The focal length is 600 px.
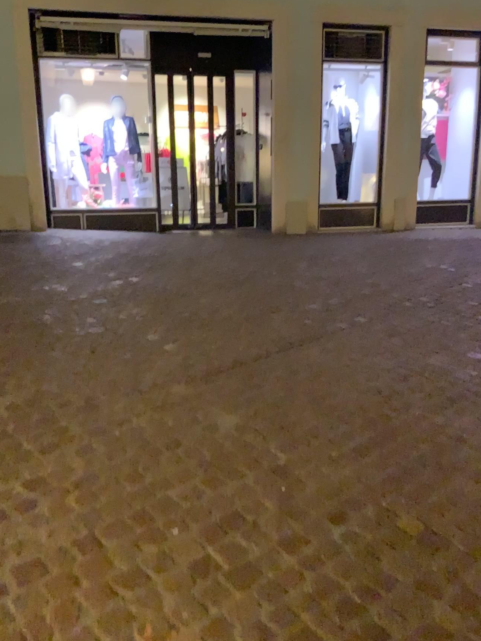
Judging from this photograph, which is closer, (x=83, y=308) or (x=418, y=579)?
(x=418, y=579)

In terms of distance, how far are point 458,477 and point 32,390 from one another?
2.02m

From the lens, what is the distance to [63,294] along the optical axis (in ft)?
14.7

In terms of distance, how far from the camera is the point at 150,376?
325 cm

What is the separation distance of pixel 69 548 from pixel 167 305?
2559 mm

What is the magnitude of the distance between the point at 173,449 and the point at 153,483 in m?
0.26

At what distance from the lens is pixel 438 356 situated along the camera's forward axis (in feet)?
12.2

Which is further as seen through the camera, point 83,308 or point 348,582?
point 83,308

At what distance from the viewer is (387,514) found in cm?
223

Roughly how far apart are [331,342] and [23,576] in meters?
2.44

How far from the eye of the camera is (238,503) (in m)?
2.24

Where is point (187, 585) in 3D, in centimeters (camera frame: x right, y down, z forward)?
(-16, 81, 185)

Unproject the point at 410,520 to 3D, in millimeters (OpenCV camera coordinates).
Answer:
(621, 730, 2210)

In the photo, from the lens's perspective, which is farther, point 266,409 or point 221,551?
point 266,409

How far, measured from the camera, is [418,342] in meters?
3.90

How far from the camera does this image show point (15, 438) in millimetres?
2568

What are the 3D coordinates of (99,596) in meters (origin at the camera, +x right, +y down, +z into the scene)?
(-0.42, 0.82, 1.79)

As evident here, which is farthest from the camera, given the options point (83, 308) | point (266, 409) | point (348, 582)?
point (83, 308)

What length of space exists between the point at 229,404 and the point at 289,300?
1765 mm

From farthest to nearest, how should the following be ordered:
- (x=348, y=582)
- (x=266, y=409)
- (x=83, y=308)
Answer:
(x=83, y=308)
(x=266, y=409)
(x=348, y=582)

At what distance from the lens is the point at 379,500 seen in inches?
91.1

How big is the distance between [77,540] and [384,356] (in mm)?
2243

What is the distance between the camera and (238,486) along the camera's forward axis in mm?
2340
